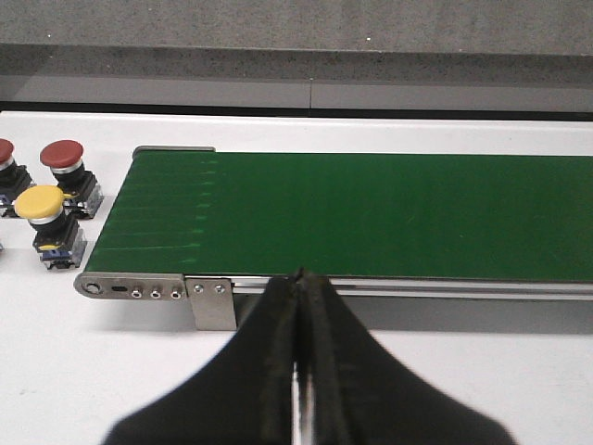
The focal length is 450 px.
In this image, which is closer: pixel 312,245 or pixel 529,125? pixel 312,245
Please report the distance between the lens and pixel 379,405. approx. 6.4 centimetres
Pixel 351,159 or pixel 56,110: which one is nearer the camera? pixel 351,159
quick q: pixel 17,362 farther from cam than pixel 244,101? True or false? false
